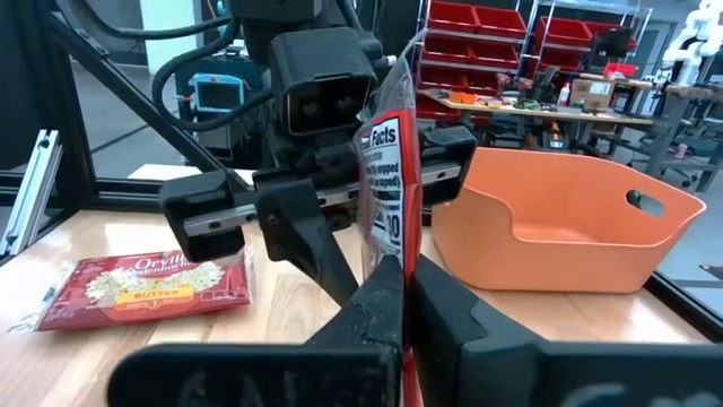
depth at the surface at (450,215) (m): 0.398
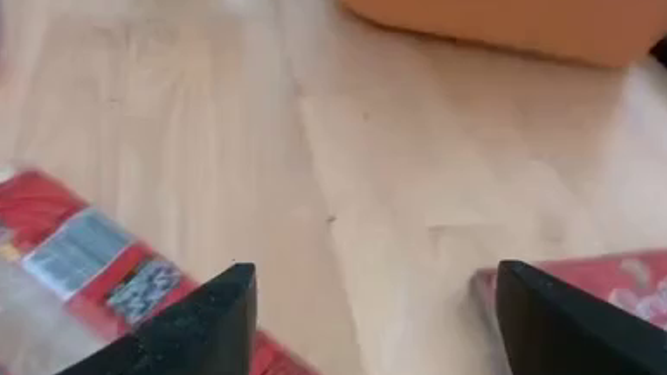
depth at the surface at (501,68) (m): 0.382
